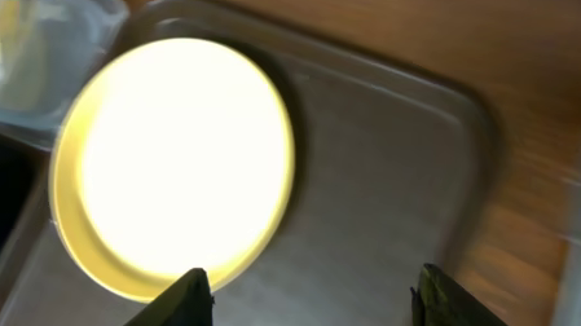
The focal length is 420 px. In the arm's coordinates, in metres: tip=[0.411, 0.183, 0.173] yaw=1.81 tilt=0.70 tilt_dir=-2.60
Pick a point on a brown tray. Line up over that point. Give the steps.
Brown tray: at (399, 189)
Where the gripper would land: (374, 270)
Offset right in the picture ≈ 0.016 m
Offset up in the picture ≈ 0.051 m
Picture right, in the arm's axes = (cos(yaw), sin(yaw)) = (cos(1.81), sin(1.81)) = (-0.237, 0.972)
Picture up, in the arm's axes = (-sin(yaw), cos(yaw)) = (-0.972, -0.237)
Move = offset right · picture right + offset up · picture up = 0.016 · (-0.237, 0.972) + 0.051 · (-0.972, -0.237) = (-0.053, 0.003) m
New position = tip + move = (0.411, 0.183) + (-0.053, 0.003) = (0.358, 0.186) m
Distance to move = √((-0.053)² + 0.003²) = 0.053 m
Lined up before the move (within 0.02 m)? 0.053 ≥ 0.02, so no
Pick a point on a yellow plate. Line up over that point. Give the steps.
Yellow plate: at (175, 158)
Where the gripper would land: (374, 270)
Offset right in the picture ≈ -0.143 m
Offset up in the picture ≈ 0.076 m
Picture right, in the arm's axes = (cos(yaw), sin(yaw)) = (cos(1.81), sin(1.81)) = (-0.237, 0.972)
Picture up, in the arm's axes = (-sin(yaw), cos(yaw)) = (-0.972, -0.237)
Move = offset right · picture right + offset up · picture up = -0.143 · (-0.237, 0.972) + 0.076 · (-0.972, -0.237) = (-0.040, -0.157) m
New position = tip + move = (0.411, 0.183) + (-0.040, -0.157) = (0.371, 0.026) m
Distance to move = √((-0.040)² + (-0.157)²) = 0.162 m
Lined up before the move (within 0.02 m)? 0.162 ≥ 0.02, so no
